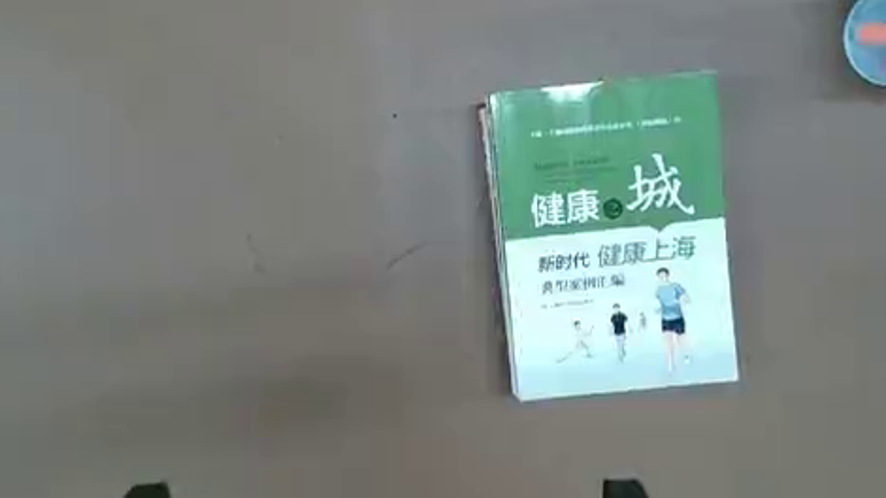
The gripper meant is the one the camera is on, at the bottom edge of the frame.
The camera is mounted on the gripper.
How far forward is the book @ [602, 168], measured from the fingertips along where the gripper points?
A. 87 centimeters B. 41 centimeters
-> B
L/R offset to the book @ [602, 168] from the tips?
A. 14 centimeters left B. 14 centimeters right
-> B
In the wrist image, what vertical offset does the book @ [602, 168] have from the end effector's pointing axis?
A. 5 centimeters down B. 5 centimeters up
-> B
